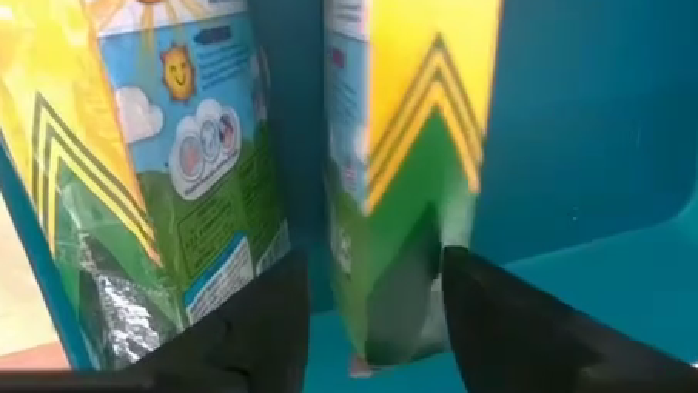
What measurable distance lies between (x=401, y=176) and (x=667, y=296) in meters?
0.15

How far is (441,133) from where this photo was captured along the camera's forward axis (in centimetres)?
9.7

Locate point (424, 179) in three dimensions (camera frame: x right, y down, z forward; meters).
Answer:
(0.015, -0.003, 0.100)

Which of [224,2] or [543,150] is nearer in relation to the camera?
[224,2]

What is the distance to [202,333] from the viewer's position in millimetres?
67

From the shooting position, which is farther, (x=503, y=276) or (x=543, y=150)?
(x=543, y=150)

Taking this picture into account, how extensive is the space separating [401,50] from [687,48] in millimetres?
176

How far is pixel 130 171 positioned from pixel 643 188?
21.6 centimetres

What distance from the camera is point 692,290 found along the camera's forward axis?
0.19 metres

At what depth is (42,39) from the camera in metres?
0.08

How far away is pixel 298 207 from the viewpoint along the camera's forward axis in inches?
7.26

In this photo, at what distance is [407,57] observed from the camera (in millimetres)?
90

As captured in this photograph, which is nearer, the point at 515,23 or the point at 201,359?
the point at 201,359

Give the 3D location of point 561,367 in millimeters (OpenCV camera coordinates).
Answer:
(26, 21, 63)

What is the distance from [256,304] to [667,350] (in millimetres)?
156

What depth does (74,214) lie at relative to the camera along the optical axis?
0.313ft

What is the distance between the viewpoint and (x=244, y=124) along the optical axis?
128 mm

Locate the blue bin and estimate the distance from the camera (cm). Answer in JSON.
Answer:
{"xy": [641, 68], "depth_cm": 20.2}

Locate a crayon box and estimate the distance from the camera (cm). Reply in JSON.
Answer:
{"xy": [402, 128], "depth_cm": 9.5}
